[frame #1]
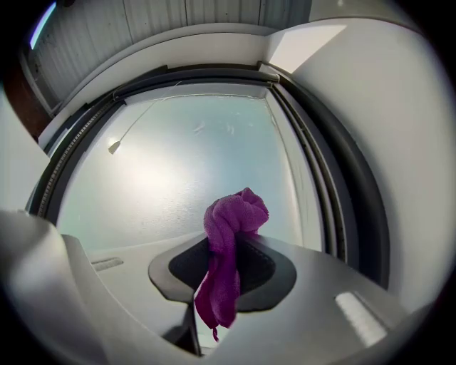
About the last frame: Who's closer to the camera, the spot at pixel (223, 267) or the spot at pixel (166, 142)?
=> spot at pixel (223, 267)
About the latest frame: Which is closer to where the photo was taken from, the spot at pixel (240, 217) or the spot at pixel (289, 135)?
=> spot at pixel (240, 217)
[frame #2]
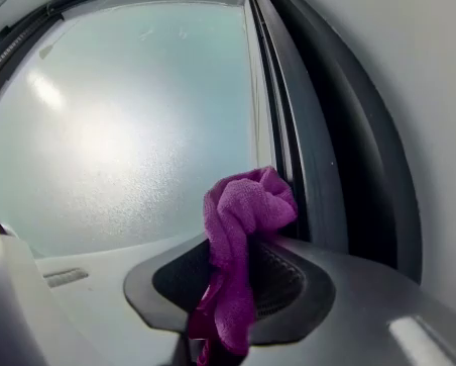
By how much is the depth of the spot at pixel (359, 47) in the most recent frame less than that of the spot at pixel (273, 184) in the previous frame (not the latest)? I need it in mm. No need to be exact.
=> 116
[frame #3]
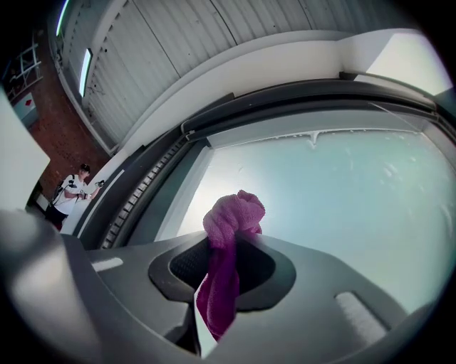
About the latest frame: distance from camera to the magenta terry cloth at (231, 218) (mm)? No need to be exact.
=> 99
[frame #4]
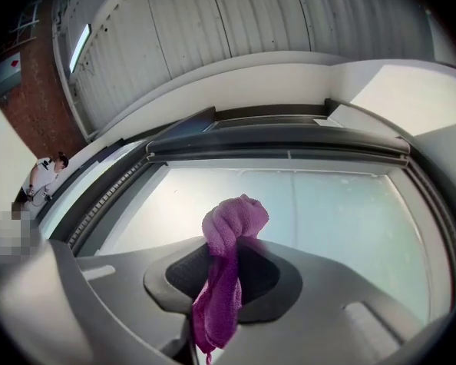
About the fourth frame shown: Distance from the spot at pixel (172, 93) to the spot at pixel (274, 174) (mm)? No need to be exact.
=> 1311
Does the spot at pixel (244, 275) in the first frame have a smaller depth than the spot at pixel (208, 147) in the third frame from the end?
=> Yes.
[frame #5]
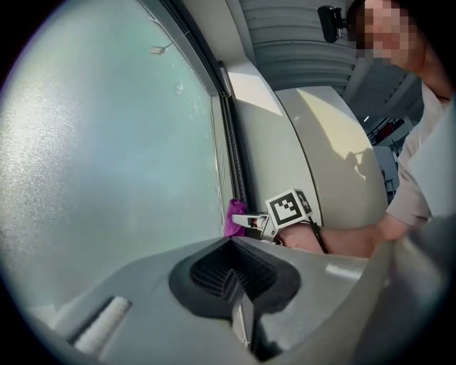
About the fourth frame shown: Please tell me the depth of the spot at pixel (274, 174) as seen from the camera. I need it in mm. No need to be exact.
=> 297
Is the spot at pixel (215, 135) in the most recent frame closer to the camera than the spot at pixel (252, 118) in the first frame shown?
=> No.
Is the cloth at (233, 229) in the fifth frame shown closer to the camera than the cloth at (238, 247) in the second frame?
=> No.
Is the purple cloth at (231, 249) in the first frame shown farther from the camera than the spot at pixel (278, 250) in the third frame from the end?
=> Yes.
